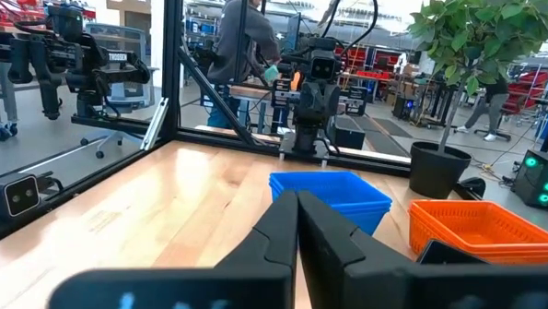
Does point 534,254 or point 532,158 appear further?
point 532,158

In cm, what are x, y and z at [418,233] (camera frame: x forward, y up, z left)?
(42.9, -11.4, -20.9)

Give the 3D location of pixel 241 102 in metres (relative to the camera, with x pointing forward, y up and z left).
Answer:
(2.005, 0.346, 0.217)

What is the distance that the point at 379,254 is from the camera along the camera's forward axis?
0.204ft

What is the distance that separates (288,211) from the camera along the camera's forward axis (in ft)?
0.274

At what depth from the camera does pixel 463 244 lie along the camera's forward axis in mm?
356

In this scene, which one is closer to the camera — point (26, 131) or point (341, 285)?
point (341, 285)

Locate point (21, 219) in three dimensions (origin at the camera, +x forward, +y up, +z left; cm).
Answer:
(38.0, -8.5, 32.9)

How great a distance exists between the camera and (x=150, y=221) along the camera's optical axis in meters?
0.425

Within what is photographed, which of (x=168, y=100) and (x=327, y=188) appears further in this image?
(x=168, y=100)

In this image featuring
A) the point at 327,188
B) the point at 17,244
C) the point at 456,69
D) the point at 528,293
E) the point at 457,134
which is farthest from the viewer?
the point at 457,134

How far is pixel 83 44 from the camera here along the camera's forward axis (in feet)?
2.373

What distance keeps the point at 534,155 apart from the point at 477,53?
3.216 m

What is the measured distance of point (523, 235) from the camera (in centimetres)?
42.7

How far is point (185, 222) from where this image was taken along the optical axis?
1.431 feet

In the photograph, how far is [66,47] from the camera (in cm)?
70.1

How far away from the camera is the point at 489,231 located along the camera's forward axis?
0.473m

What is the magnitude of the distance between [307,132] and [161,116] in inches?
14.30

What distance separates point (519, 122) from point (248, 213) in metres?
5.794

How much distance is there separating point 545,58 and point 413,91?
1668 mm

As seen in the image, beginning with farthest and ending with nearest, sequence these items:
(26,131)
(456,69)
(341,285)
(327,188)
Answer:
(26,131), (456,69), (327,188), (341,285)

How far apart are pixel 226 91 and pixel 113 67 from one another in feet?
3.885

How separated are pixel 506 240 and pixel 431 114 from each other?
15.096ft
